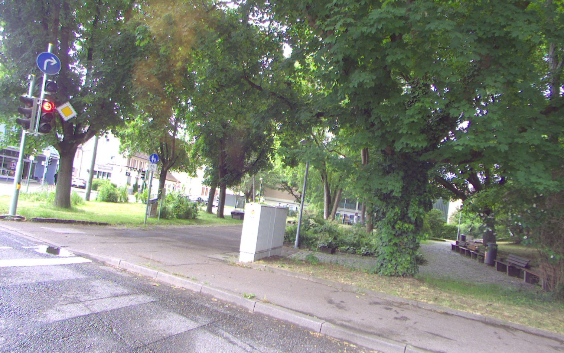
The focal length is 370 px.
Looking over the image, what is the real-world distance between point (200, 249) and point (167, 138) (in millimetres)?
21783

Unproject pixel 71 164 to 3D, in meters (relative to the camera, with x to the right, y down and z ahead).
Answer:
(-8.96, -0.48, 15.54)

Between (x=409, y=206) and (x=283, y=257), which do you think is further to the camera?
(x=283, y=257)

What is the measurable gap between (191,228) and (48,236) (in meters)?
8.31

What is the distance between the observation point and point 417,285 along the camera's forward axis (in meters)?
7.78

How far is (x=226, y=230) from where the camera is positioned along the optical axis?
698 inches

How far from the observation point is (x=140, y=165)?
6328cm

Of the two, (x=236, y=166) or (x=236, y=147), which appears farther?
(x=236, y=166)

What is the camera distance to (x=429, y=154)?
7.21 m

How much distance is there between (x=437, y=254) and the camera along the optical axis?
2089 cm

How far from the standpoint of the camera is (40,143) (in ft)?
52.4

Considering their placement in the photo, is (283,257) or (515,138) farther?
(283,257)

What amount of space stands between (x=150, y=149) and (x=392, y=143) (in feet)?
86.2

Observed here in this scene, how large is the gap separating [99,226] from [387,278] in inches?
395

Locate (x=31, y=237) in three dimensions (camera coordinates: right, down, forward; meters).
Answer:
(-5.70, 1.33, 8.20)

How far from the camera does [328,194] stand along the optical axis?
1668 inches

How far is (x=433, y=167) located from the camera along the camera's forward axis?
333 inches

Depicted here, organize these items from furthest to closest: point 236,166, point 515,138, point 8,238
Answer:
point 236,166 → point 8,238 → point 515,138

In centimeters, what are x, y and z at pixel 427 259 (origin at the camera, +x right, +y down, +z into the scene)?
(666, 366, 1673)

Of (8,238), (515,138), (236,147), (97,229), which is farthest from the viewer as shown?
(236,147)

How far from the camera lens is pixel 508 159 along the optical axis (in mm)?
6278

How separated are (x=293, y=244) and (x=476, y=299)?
781 cm

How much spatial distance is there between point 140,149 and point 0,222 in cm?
2001
